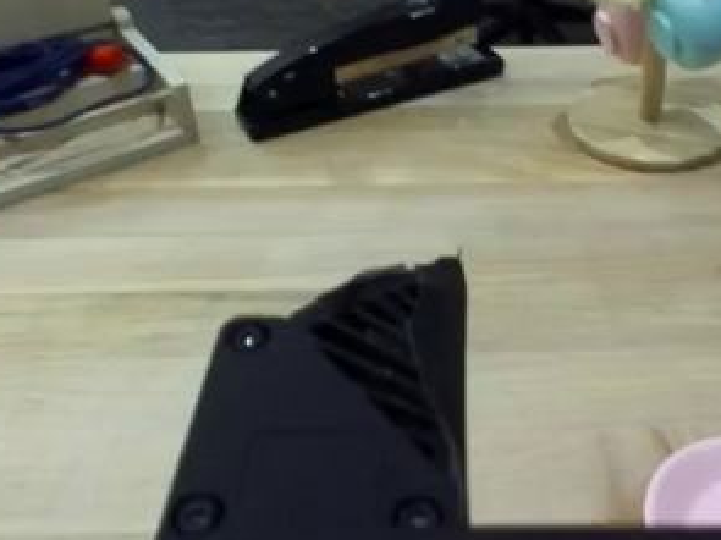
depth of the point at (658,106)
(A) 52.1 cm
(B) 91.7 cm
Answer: (A) 52.1 cm
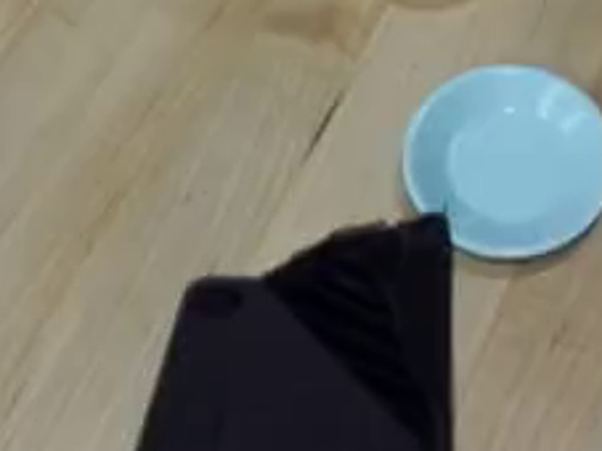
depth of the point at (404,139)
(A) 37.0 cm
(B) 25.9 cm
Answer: (A) 37.0 cm
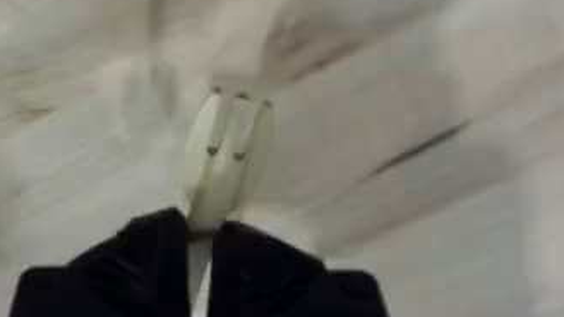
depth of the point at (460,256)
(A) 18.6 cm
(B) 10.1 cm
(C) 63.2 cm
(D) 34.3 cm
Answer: (D) 34.3 cm
